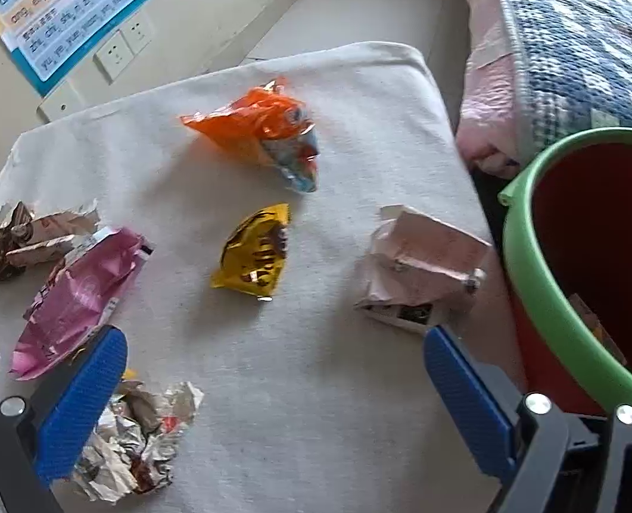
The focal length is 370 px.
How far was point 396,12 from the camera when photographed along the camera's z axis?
1.152m

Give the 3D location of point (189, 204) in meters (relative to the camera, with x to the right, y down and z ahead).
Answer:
(-0.106, -0.043, 0.294)

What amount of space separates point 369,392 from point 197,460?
4.76 inches

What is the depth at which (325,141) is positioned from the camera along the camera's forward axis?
309 mm

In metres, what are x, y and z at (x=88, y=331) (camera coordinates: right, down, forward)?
(-0.159, 0.057, 0.220)

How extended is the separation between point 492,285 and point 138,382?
0.831 feet

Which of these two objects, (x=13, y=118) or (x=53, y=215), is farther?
(x=13, y=118)

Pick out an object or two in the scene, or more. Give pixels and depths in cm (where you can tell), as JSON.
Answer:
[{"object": "small yellow wrapper", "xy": [254, 249], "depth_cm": 24.0}, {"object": "patchwork quilt", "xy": [606, 31]}, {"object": "crumpled foil wrapper", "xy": [135, 435], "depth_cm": 19.2}, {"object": "pink bag", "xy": [83, 296], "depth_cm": 21.8}, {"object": "white cloth-covered table", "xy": [338, 476], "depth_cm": 19.8}, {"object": "orange bag", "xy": [260, 130], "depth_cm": 26.4}]

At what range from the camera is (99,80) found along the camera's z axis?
628mm

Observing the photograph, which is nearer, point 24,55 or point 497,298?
point 497,298

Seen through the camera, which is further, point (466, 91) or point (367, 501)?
point (466, 91)

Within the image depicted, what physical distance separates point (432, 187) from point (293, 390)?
0.184 metres

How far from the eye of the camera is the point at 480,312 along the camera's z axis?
233 millimetres

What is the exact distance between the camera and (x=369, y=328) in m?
0.237

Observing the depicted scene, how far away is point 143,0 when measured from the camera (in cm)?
63.0

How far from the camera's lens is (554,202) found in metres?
0.253

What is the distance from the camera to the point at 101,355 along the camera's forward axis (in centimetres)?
8.9

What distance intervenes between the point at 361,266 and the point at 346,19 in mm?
1248
